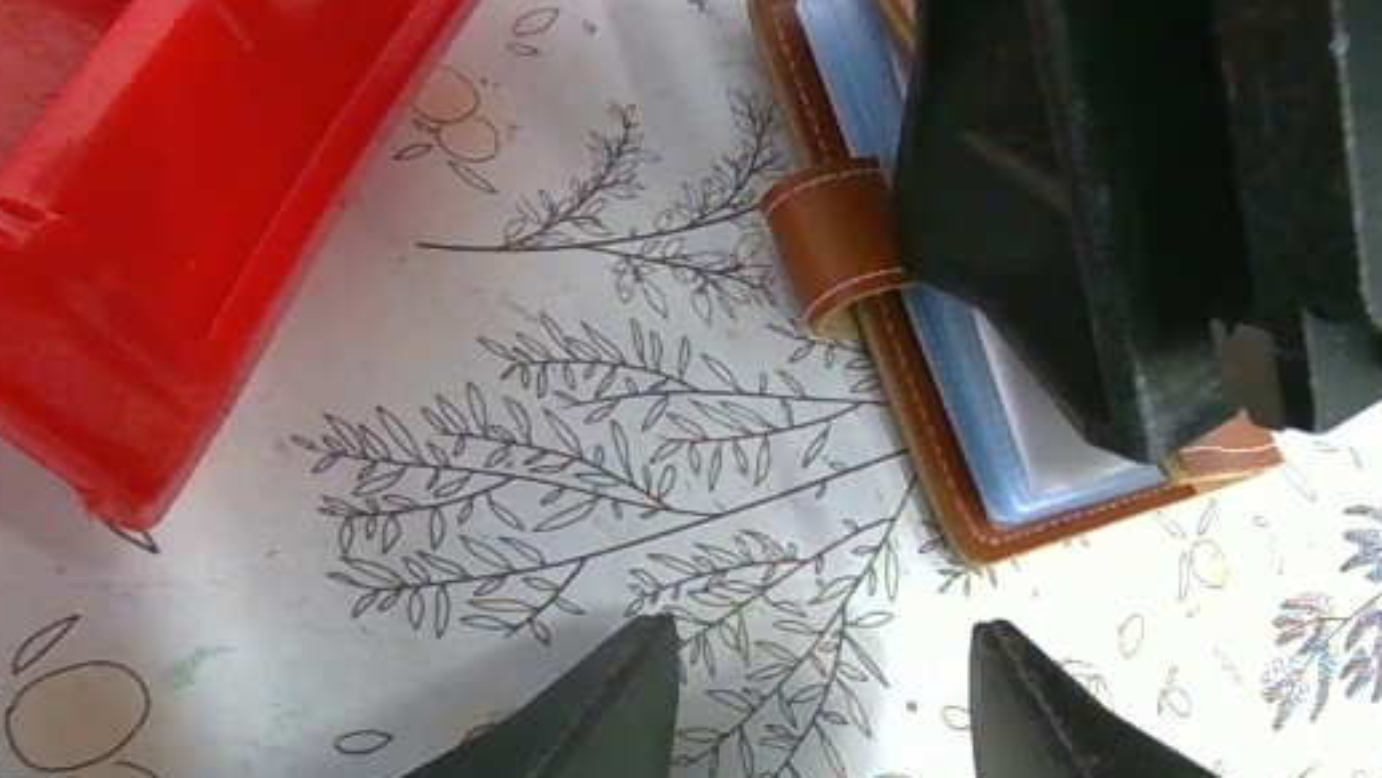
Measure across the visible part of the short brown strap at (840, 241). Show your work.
True size ~ 2.2 cm
Edge pixels: (813, 167), (861, 297)
Size in the image = sqrt((861 - 813)**2 + (297 - 167)**2) = 139 px
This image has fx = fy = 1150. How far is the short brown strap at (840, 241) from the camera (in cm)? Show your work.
Depth = focal length * true size / size in the image = 1150 * 2.2 / 139 = 18.2 cm
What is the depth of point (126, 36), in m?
0.10
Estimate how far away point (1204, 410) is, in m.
0.10
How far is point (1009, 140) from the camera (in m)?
0.13
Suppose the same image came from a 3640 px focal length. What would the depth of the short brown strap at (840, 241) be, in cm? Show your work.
Depth = focal length * true size / size in the image = 3640 * 2.2 / 139 = 57.6 cm
